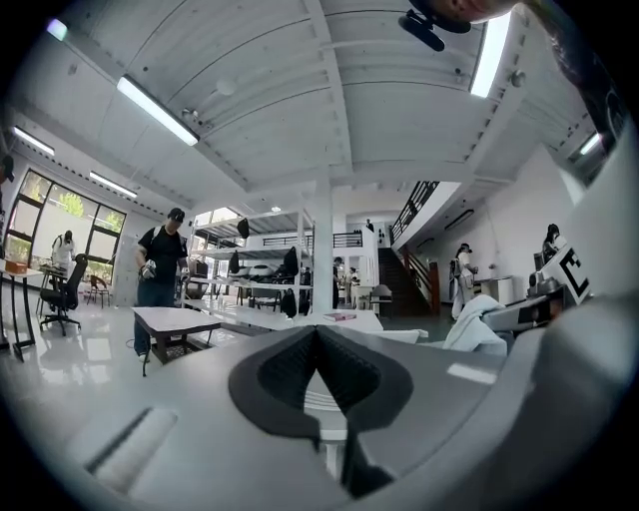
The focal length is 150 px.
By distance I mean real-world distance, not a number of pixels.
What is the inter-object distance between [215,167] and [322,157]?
1.685 m

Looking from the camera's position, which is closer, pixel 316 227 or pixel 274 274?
pixel 274 274

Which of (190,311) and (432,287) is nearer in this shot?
(190,311)

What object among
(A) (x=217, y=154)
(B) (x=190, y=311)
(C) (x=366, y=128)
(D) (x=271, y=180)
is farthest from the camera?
(D) (x=271, y=180)

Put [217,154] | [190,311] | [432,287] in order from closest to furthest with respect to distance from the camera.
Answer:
[190,311]
[217,154]
[432,287]

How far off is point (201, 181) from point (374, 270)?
446.9cm

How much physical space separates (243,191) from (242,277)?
1.798 m

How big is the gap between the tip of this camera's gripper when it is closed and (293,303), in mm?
1363

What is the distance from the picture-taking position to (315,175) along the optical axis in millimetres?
2313

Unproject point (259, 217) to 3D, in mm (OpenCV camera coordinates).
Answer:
(-709, -450, 1795)

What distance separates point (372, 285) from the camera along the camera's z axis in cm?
375.0

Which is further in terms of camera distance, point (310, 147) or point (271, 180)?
point (271, 180)

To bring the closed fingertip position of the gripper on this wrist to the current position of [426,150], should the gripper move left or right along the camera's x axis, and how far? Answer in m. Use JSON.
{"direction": "right", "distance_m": 1.652}

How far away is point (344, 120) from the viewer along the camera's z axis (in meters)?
1.306

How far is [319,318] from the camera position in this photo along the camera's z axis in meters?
1.176

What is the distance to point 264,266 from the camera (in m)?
1.842

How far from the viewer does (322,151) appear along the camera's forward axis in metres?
1.981

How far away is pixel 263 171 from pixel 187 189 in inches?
76.55

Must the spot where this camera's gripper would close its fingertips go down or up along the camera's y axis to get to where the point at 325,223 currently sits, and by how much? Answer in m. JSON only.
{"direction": "up", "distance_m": 0.465}

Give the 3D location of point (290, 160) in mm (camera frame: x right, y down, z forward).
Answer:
(-408, -1478, 2159)

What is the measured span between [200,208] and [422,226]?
593.9 cm

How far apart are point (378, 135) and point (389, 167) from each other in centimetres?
57.9

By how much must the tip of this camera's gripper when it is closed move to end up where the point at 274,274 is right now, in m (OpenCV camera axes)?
(-0.491, 0.202, 1.589)

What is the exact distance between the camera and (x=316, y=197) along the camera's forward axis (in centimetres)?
218.7

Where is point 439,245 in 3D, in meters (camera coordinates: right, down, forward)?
(4.092, -0.262, 4.156)

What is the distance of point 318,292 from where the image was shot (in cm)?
183.7

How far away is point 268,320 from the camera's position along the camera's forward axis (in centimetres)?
166.2
